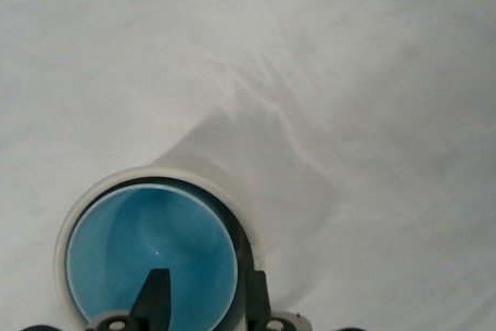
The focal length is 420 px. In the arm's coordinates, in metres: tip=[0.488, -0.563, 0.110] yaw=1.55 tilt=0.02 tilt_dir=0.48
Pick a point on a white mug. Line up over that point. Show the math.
White mug: pixel (83, 215)
Spot straight below the gripper: (210, 274)
Gap right in the picture ≈ -0.053 m
Gap up in the picture ≈ 0.036 m
Picture right, in the arm's axes = (cos(yaw), sin(yaw)) = (cos(1.55), sin(1.55)) = (0.021, 1.000)
Picture up, in the arm's axes = (-sin(yaw), cos(yaw)) = (-1.000, 0.021)
Move = gap right × picture right + gap up × picture up = -0.053 × (0.021, 1.000) + 0.036 × (-1.000, 0.021) = (-0.037, -0.052) m
Goal = tip + move = (0.488, -0.563) + (-0.037, -0.052) = (0.451, -0.615) m
Length of the move = √((-0.037)² + (-0.052)²) = 0.064 m
Lined up already (within 0.02 m)? 0.064 ≥ 0.02, so no
